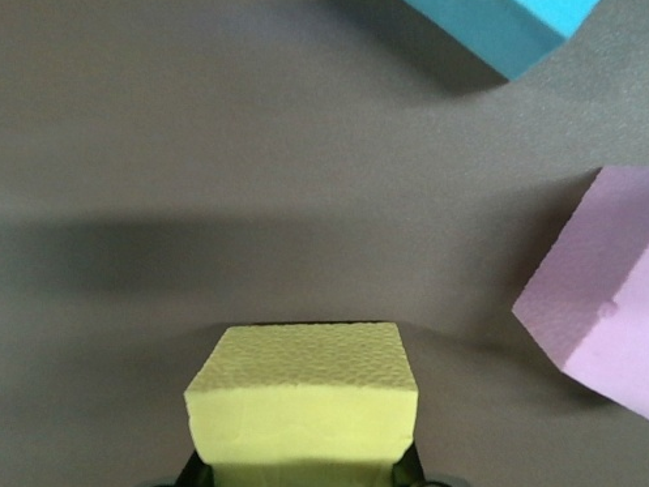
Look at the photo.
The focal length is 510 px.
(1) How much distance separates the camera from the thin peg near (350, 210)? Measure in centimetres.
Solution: no thin peg visible
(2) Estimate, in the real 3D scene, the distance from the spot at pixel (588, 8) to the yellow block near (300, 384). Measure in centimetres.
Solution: ~10.9 cm
